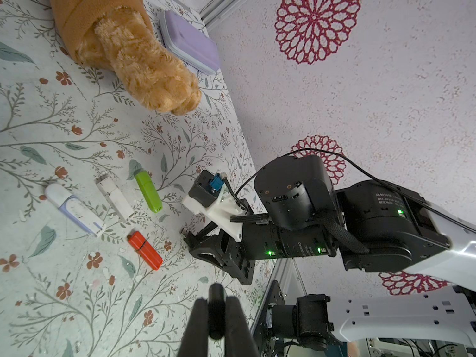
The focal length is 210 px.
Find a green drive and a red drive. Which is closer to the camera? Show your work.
Green drive: at (148, 191), depth ~ 31.1 cm
Red drive: at (145, 250), depth ~ 28.1 cm
Compare the depths: 28.1 < 31.1
Closer: red drive
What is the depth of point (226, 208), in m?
0.277
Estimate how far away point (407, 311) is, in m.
0.352
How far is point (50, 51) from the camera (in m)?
0.254
